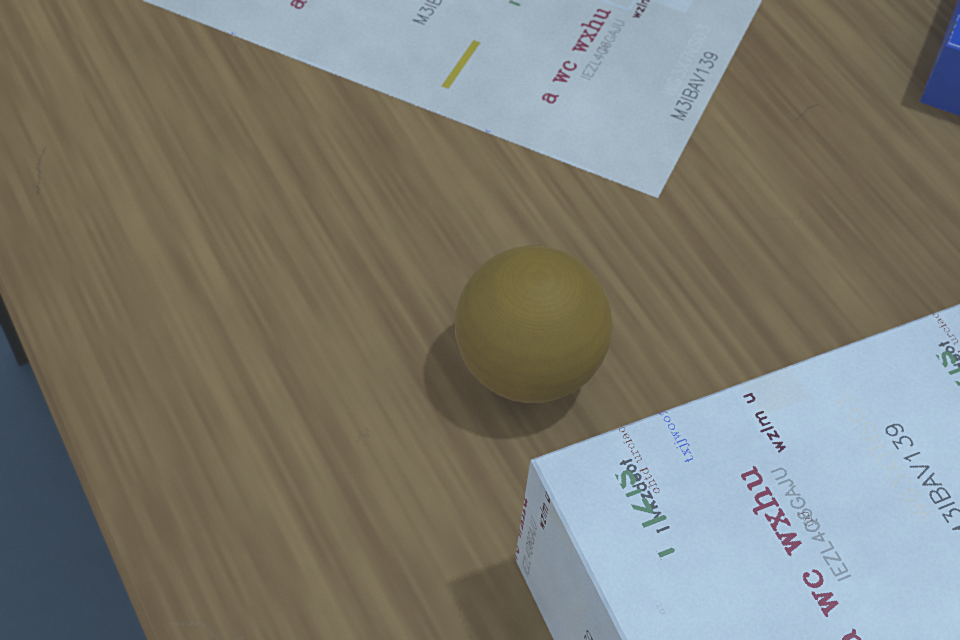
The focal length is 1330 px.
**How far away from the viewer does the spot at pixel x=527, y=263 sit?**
Somewhere near 34.8 centimeters.

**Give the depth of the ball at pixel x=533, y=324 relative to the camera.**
Approximately 34.1 centimeters.

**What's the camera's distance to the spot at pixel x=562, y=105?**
Around 43.9 centimeters.

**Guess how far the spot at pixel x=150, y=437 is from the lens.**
36.1 centimeters, roughly.

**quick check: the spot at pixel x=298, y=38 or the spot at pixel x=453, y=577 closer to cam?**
That would be the spot at pixel x=453, y=577.

